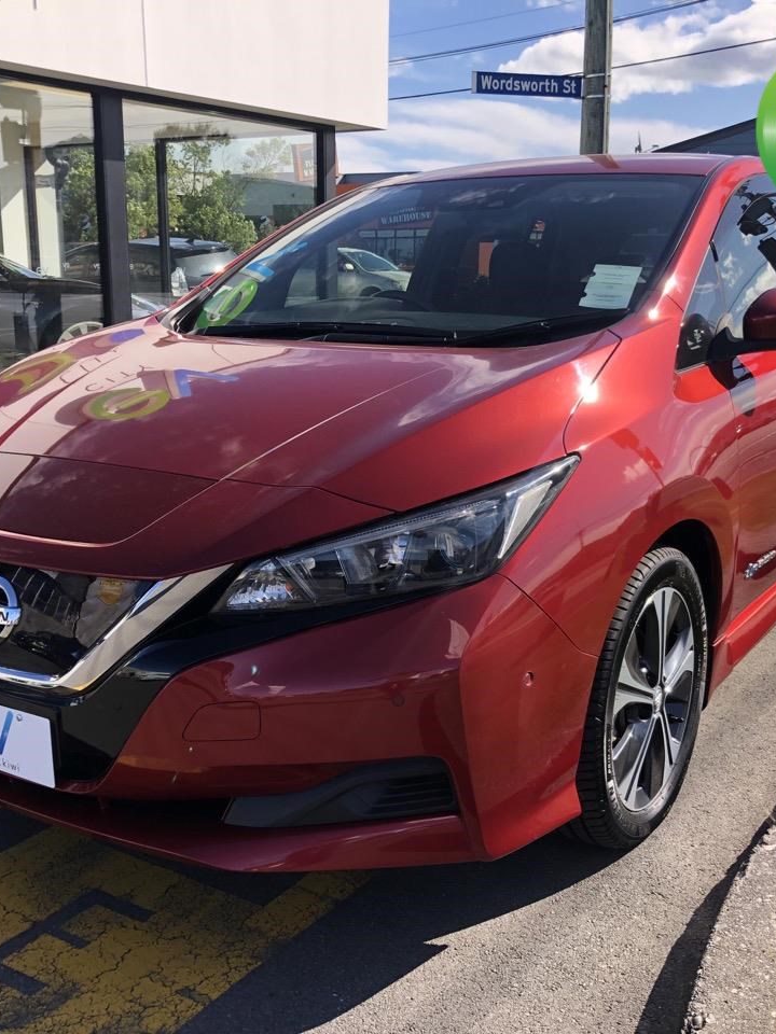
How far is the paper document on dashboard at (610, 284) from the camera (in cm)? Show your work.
Endpoints: (578, 304), (641, 267)
Physical size ≈ 19.5 cm
Apparent size = √((641 − 578)² + (304 − 267)²) = 73 px
Focal length ≈ 1110 px
Depth = focal length × physical size / apparent size = 1110 × 19.5 / 73 = 296.5 cm
